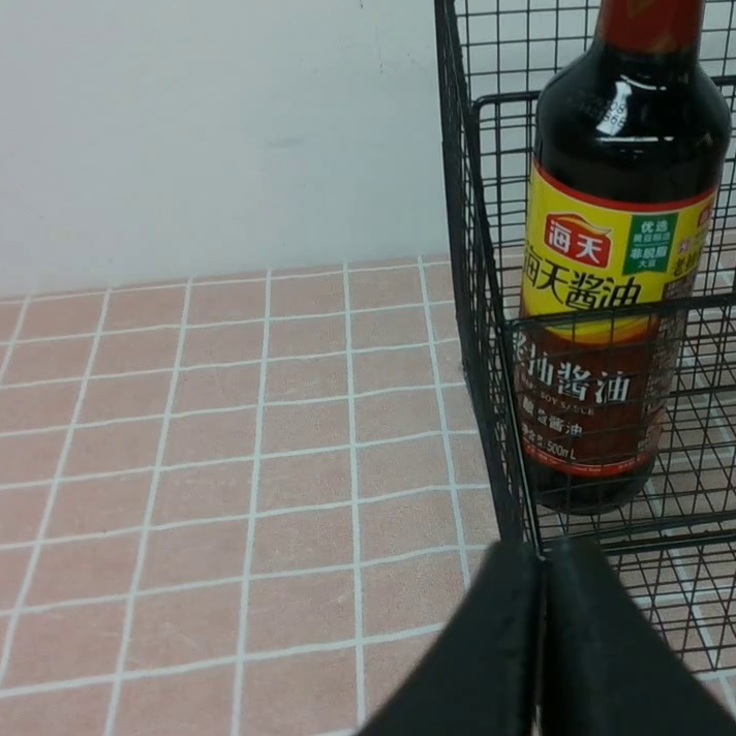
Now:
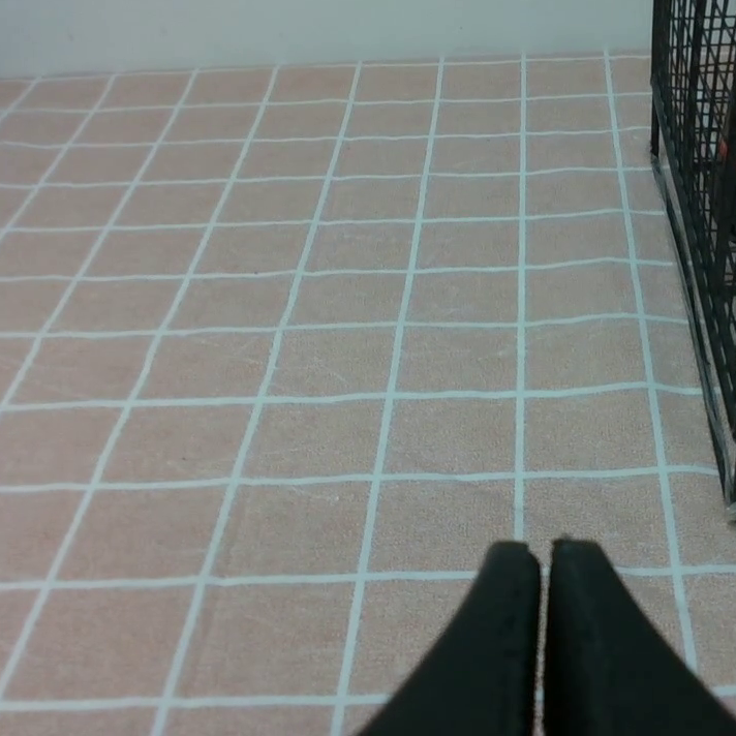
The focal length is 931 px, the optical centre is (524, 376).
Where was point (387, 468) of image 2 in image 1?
[242, 735]
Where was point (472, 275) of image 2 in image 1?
[310, 515]
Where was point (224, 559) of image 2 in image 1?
out of view
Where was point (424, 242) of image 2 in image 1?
[263, 481]
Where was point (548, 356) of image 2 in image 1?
[382, 597]
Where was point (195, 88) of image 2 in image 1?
[28, 318]
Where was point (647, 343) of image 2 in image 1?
[468, 574]
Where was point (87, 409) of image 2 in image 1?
out of view
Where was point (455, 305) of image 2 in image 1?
[295, 550]
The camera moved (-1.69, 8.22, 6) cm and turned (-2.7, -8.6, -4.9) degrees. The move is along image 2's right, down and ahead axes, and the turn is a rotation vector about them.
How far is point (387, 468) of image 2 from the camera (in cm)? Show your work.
Match in image 1: (242, 735)
Lens distortion: small
With the camera's turn undone = (242, 735) rotated by (2.7, 8.6, 4.9) degrees = (366, 656)
Disparity in y = 656 - 468 = 188 px
Pixels from centre = 656 - 376 = 280 px
Depth = (focal length * move down - pixels from centre * move ahead) / disparity = (931 * 8.22 - 280 * 6) / 188 = (7652.82 - 1680) / 188 = 5972.82 / 188 = 31.8 cm
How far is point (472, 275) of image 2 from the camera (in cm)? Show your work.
Match in image 1: (310, 515)
Lens distortion: small
With the camera's turn undone = (310, 515) rotated by (2.7, 8.6, 4.9) degrees = (445, 455)
Disparity in y = 455 - 275 = 180 px
Pixels from centre = 455 - 376 = 79 px
Depth = (focal length * move down - pixels from centre * move ahead) / disparity = (931 * 8.22 - 79 * 6) / 180 = (7652.82 - 474) / 180 = 7178.82 / 180 = 39.9 cm
